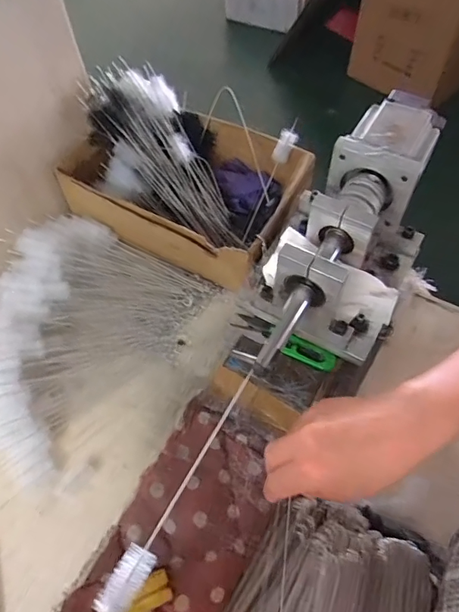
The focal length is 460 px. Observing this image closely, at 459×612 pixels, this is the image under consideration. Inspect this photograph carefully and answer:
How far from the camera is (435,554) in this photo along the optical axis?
0.420 metres

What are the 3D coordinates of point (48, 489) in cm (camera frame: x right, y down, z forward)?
(-18.0, 18.2, 45.8)

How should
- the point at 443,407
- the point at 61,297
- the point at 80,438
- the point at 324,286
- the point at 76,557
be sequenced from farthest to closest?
1. the point at 61,297
2. the point at 80,438
3. the point at 76,557
4. the point at 324,286
5. the point at 443,407

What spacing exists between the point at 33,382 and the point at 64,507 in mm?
130

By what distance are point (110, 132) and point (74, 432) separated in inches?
14.36

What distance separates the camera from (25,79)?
514mm

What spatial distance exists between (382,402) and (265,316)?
179 mm

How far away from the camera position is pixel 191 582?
0.372 metres

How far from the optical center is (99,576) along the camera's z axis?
0.368m

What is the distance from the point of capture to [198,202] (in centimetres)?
58.9

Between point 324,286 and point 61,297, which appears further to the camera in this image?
point 61,297

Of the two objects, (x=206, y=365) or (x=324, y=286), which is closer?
(x=324, y=286)

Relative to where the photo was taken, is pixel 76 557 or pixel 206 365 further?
pixel 206 365

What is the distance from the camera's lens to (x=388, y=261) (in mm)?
503

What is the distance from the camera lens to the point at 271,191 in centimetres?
63.0

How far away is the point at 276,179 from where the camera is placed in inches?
25.08

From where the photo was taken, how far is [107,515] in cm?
45.7

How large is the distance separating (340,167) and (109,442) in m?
0.373

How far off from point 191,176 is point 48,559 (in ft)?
1.485

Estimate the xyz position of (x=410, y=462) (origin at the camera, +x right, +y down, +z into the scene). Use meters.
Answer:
(0.123, 0.106, 0.315)

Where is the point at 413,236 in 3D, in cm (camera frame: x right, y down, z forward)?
(19.9, -7.5, 49.8)

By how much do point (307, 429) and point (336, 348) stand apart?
0.476 feet

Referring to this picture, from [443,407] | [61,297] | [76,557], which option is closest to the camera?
[443,407]
